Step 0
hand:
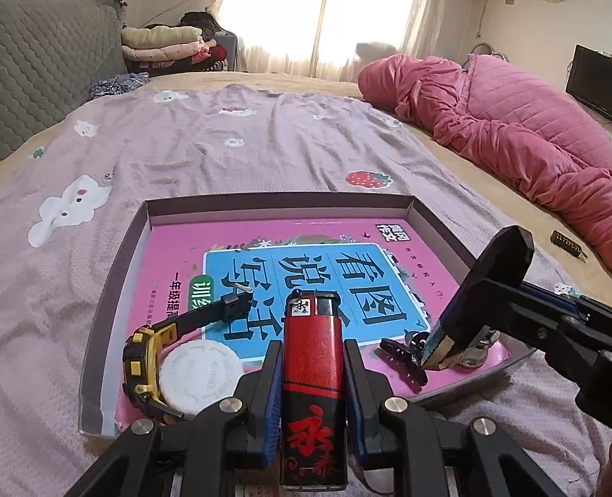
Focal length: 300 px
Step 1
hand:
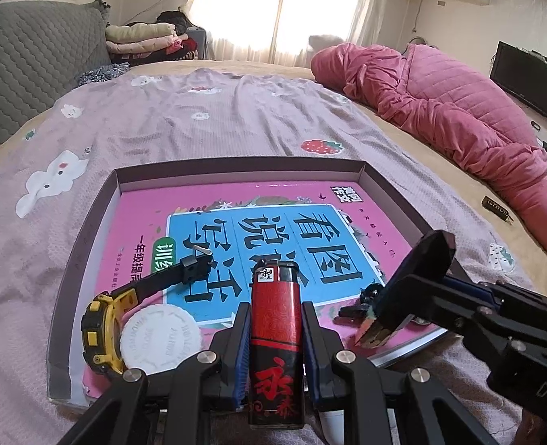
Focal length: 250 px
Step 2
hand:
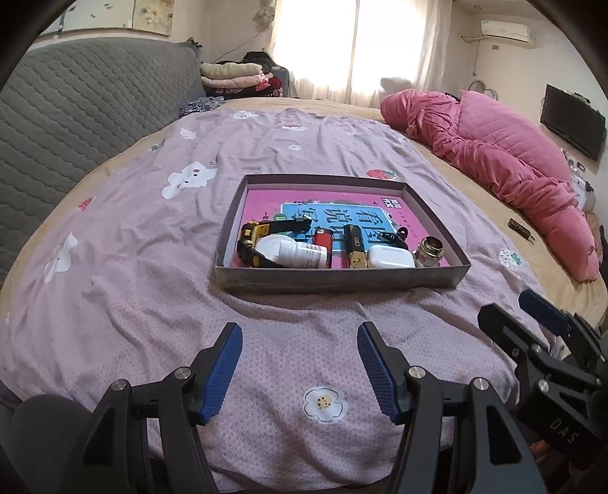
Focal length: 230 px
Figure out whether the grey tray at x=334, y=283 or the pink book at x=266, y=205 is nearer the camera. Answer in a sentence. Between the pink book at x=266, y=205 and the grey tray at x=334, y=283, the one more in the foreground is the grey tray.
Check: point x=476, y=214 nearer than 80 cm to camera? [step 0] yes
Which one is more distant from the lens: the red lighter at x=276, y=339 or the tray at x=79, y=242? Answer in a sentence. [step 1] Looking at the red lighter at x=276, y=339 and the tray at x=79, y=242, the one further back is the tray.
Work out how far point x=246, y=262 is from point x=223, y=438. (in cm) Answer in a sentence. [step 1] The distance of point x=246, y=262 from point x=223, y=438 is about 12.5 cm.
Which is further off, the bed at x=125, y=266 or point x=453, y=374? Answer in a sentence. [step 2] Out of the bed at x=125, y=266 and point x=453, y=374, the one further from the camera is the bed at x=125, y=266.
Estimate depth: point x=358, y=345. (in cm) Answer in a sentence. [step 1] Measured from the camera, point x=358, y=345 is 13.1 cm away.
